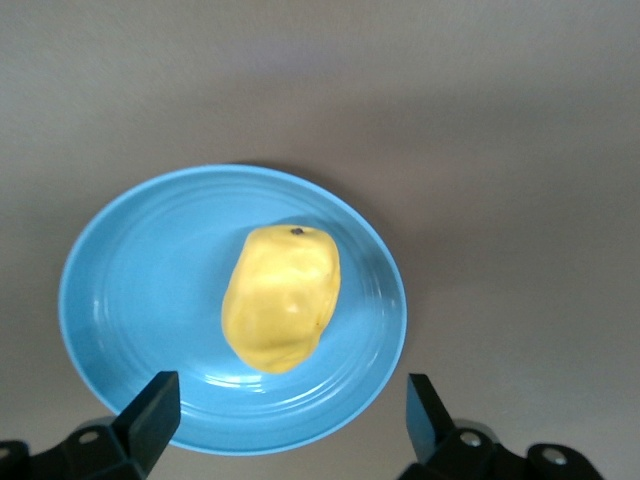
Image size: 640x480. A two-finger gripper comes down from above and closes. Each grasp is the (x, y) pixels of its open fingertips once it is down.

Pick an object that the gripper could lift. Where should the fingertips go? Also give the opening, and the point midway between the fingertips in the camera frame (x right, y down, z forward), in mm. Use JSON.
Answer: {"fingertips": [[215, 266], [346, 311]], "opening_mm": 81, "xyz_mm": [-23, 28, 226]}

